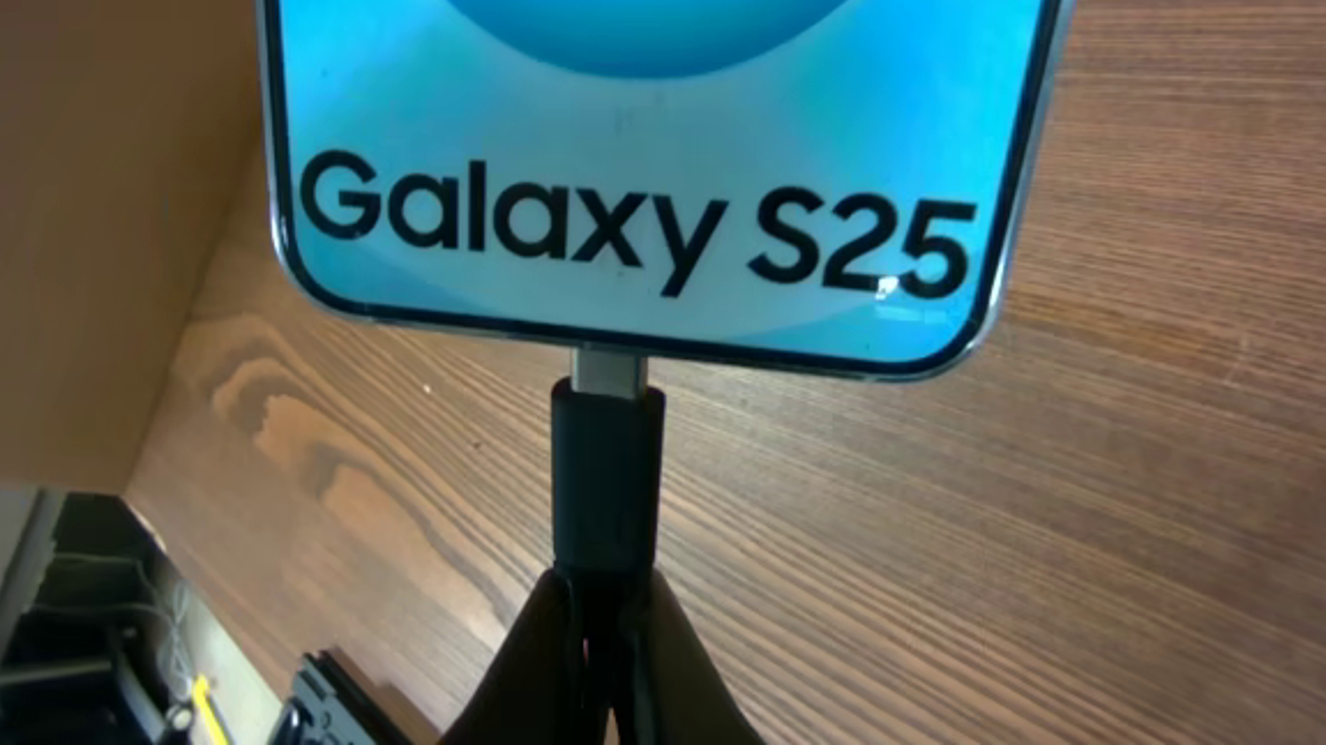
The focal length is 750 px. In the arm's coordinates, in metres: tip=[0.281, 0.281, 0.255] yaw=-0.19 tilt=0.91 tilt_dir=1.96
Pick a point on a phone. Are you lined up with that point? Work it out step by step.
Phone: pixel (653, 132)
Going straight down, the gripper lands at: (979, 573)
Error right in the image ≈ 0.028 m (measured in the arm's xy plane; from this camera angle, the point appears left of the landing spot)
Error up in the image ≈ 0.041 m
Image right, in the arm's axes = (cos(yaw), sin(yaw)) = (cos(-0.19), sin(-0.19)) = (0.982, -0.189)
Image up, in the arm's axes = (-sin(yaw), cos(yaw)) = (0.189, 0.982)
Move = error right * image right + error up * image up = 0.028 * (0.982, -0.189) + 0.041 * (0.189, 0.982) = (0.035, 0.035) m
New position = tip + move = (0.281, 0.281) + (0.035, 0.035) = (0.316, 0.316) m
Distance to move = sqrt(0.035^2 + 0.035^2) = 0.049 m
Lined up (within 0.02 m)? 0.049 >= 0.02, so no
